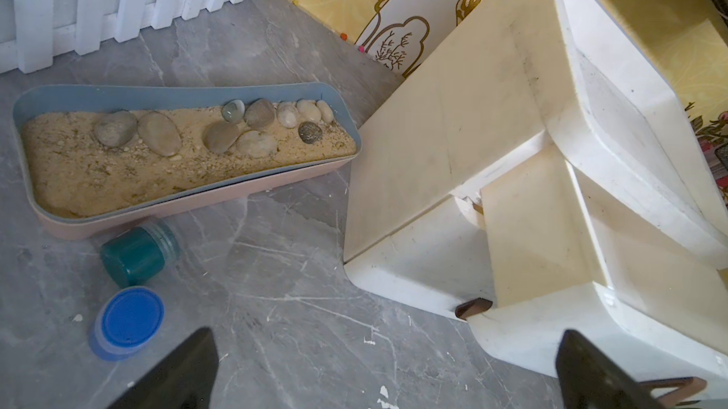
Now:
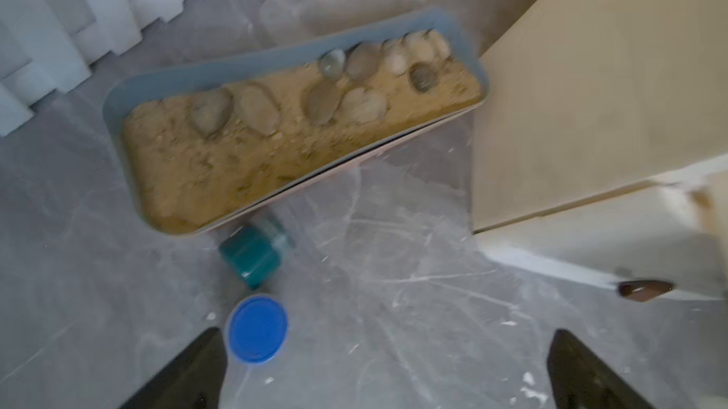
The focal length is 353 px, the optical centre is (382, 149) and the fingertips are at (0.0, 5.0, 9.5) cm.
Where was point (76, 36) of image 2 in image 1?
out of view
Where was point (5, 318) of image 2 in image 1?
out of view
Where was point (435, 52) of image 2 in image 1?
[321, 116]
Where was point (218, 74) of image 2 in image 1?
[128, 101]
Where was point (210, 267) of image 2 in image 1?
[85, 271]
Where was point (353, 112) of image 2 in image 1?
[248, 147]
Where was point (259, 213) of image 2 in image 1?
[148, 220]
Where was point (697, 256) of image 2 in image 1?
[487, 256]
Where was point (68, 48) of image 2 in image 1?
out of view
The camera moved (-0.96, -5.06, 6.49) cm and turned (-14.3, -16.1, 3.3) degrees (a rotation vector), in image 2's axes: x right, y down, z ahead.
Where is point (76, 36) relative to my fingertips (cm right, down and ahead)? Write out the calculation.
Same point in image 1: out of view, so can't triangulate
Estimated depth ≈ 20.8 cm
Right of the camera ≈ -18.1 cm
Down from the camera ≈ -6.3 cm
Offset = (right, down, depth) - fingertips = (-18.1, -6.3, 20.8) - (0.0, 5.0, 9.5) = (-18.1, -11.3, 11.3) cm
Between the fingers? no
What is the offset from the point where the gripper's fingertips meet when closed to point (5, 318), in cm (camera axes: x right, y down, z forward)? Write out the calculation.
Same point in image 1: out of view, so can't triangulate
Estimated depth ≈ 18.0 cm
Right of the camera ≈ -19.3 cm
Down from the camera ≈ 8.1 cm
Offset = (right, down, depth) - fingertips = (-19.3, 8.1, 18.0) - (0.0, 5.0, 9.5) = (-19.3, 3.1, 8.5) cm
Between the fingers? no
